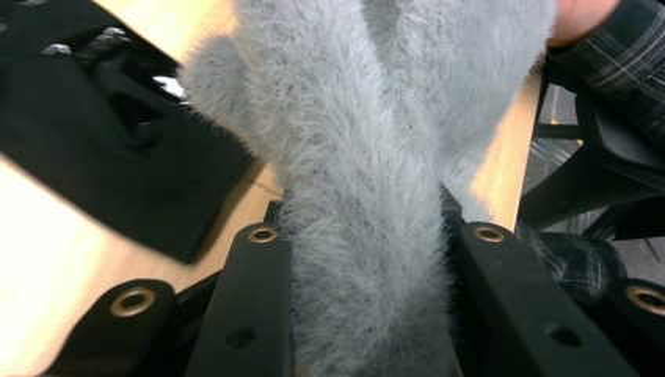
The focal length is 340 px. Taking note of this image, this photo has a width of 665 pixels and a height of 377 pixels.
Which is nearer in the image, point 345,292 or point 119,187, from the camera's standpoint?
point 345,292

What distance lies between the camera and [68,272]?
0.160 metres

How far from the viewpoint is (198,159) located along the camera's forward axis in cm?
18.5

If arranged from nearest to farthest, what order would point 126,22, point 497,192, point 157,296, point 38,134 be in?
point 157,296 < point 38,134 < point 126,22 < point 497,192

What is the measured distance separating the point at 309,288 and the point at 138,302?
1.33 inches

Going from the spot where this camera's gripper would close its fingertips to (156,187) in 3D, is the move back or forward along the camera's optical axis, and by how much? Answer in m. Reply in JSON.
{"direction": "forward", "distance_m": 0.061}

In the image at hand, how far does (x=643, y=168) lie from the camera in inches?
11.70

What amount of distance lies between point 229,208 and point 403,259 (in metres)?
0.139

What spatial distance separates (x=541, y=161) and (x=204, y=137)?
1.381 metres

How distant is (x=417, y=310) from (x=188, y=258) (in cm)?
13.5

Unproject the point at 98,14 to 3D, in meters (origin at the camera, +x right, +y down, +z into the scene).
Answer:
(-0.135, -0.100, 0.194)

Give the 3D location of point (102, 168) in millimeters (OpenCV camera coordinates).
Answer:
(-114, -10, 167)

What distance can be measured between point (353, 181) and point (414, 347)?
39mm

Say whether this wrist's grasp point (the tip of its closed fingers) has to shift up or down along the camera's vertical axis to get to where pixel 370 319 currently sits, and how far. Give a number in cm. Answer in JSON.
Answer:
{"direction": "down", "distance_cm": 2.7}

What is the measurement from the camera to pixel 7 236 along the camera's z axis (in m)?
0.157

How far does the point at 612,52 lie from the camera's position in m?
0.276

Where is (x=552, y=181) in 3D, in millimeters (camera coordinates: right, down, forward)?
(280, -9, 431)

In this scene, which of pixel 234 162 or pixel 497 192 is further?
pixel 497 192

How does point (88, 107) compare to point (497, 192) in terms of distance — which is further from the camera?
point (497, 192)

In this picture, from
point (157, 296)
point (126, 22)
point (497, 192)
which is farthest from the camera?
point (497, 192)

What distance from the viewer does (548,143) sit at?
131.5cm

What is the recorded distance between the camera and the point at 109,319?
5.5cm

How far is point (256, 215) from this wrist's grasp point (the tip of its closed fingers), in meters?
0.104

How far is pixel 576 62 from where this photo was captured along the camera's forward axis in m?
0.295

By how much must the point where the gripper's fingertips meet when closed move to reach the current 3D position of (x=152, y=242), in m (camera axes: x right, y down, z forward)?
(-0.100, 0.025, 0.059)

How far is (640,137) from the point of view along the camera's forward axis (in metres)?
0.306

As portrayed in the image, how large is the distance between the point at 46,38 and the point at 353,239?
0.205 metres
